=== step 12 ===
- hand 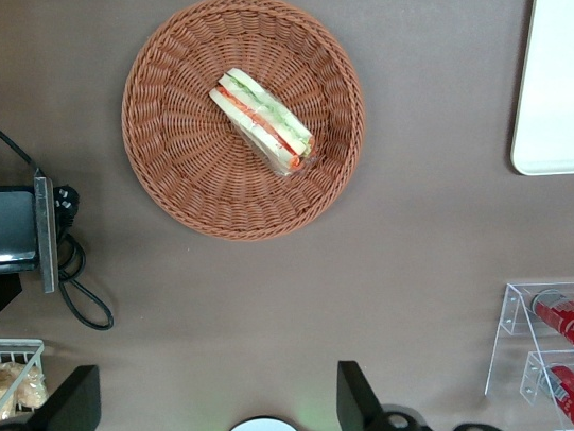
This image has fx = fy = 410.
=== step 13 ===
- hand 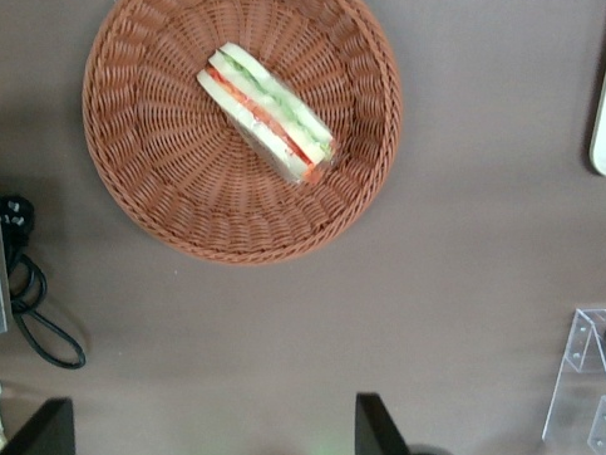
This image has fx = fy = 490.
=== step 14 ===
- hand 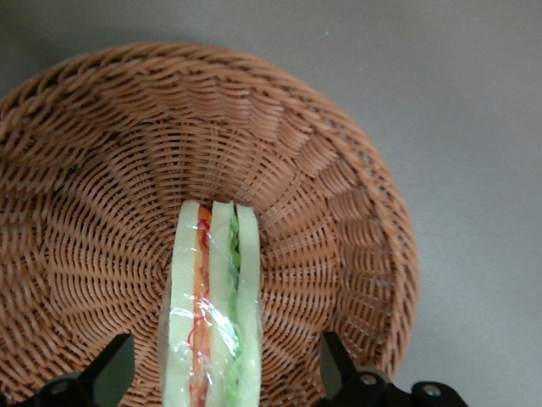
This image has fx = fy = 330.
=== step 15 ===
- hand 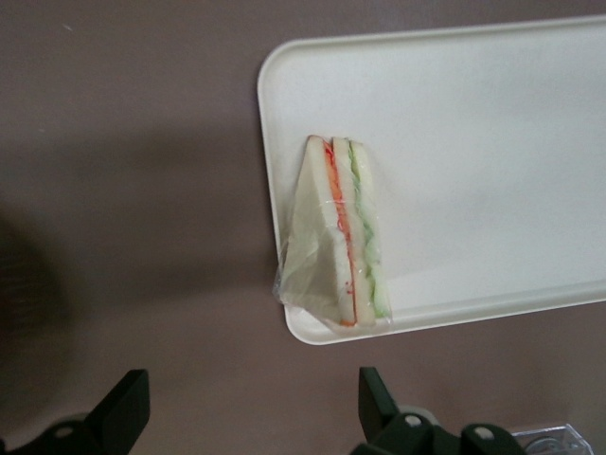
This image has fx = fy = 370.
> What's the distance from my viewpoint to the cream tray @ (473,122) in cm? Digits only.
31.1
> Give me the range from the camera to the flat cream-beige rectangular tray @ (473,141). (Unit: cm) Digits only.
31.6
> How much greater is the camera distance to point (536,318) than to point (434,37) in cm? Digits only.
10.7
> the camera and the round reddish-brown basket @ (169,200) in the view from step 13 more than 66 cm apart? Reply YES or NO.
NO
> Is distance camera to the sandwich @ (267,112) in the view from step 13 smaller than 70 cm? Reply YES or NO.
YES
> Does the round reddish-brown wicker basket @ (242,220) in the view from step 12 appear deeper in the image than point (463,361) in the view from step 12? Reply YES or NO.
NO
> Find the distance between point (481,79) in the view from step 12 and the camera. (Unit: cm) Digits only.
55.5
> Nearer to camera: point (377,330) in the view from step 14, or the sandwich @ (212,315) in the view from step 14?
sandwich @ (212,315) in the view from step 14
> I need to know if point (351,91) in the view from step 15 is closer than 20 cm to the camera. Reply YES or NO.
NO
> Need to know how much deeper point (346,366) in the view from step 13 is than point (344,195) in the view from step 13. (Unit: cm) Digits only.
13.6
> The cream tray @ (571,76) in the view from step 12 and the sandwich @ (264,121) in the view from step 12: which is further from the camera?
cream tray
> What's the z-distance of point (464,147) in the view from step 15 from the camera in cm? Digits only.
31.7
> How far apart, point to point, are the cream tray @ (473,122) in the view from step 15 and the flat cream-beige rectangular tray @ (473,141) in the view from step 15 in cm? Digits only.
1.6
